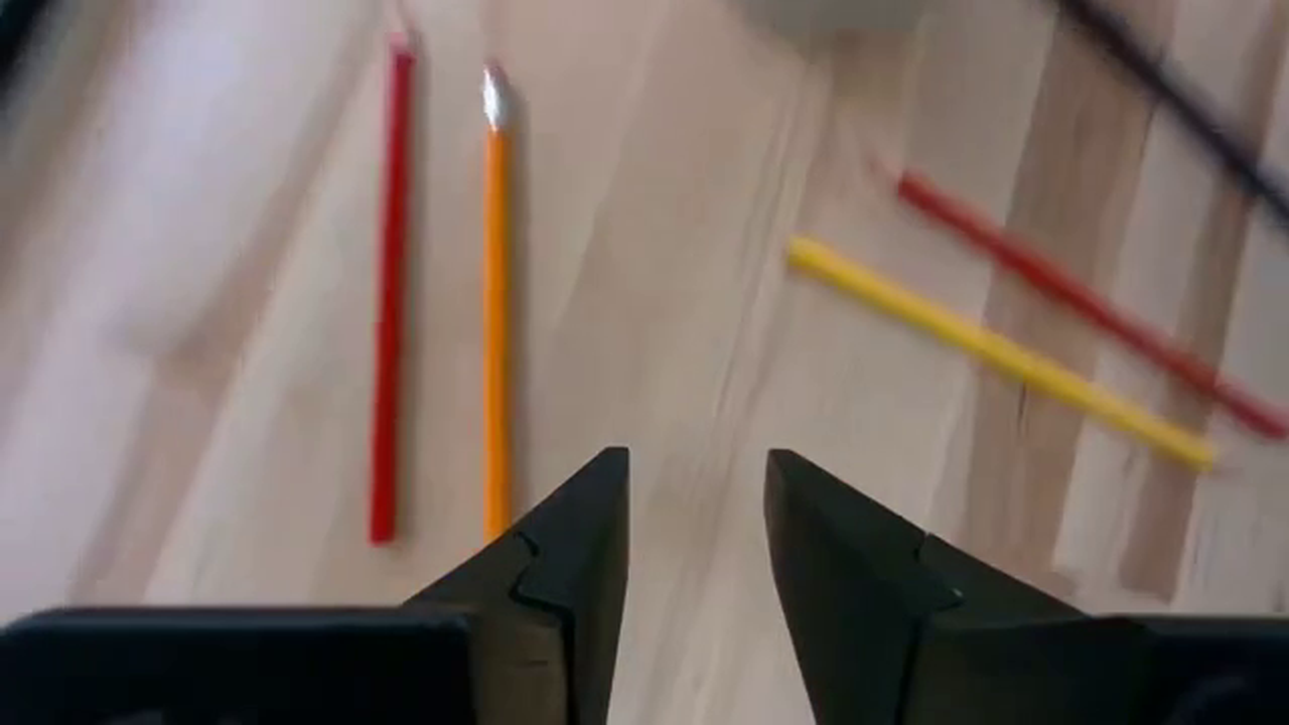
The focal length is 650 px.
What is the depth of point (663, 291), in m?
0.216
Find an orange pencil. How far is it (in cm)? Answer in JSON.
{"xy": [496, 303], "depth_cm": 20.7}
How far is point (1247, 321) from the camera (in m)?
0.233
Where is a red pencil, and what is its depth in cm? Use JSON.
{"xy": [387, 303], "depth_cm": 20.5}
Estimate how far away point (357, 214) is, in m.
0.209
